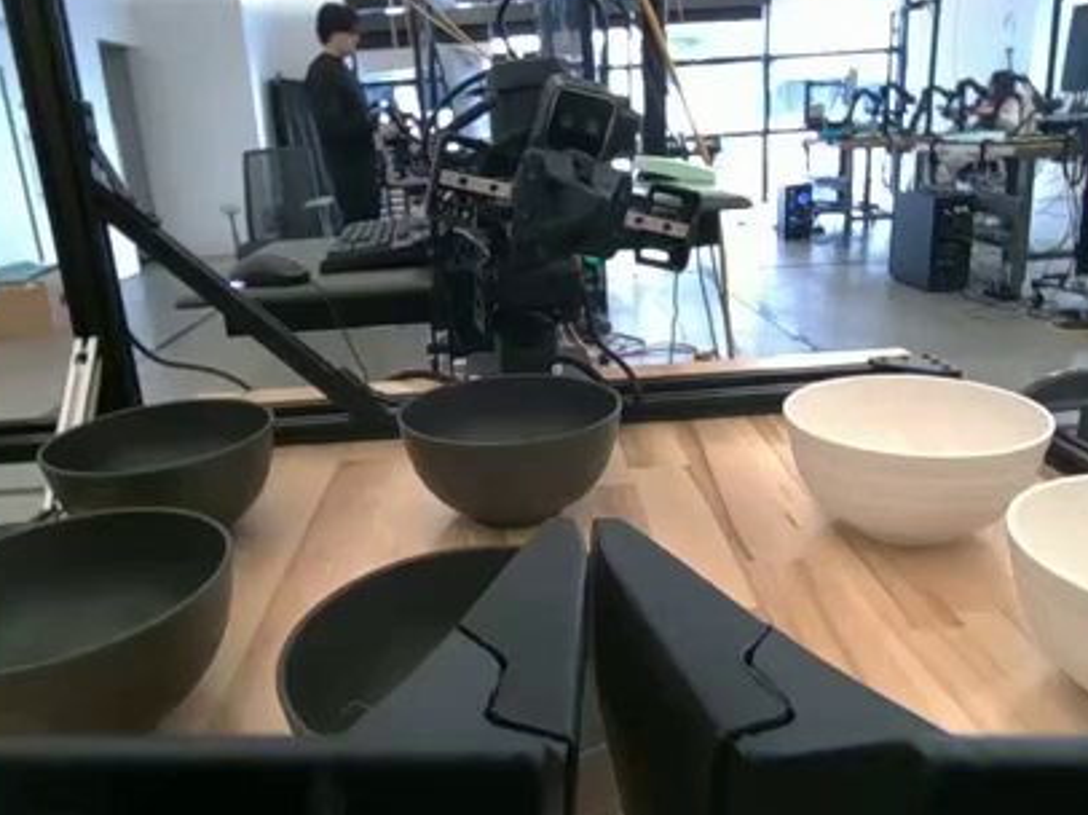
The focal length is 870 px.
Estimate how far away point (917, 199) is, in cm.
494.2
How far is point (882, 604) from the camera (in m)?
0.47
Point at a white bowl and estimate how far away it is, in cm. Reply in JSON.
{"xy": [952, 478], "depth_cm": 46.8}
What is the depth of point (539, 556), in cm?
9.1
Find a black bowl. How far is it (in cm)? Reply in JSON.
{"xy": [470, 446], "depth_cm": 52.7}
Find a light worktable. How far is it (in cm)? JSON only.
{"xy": [904, 612], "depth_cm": 45.6}
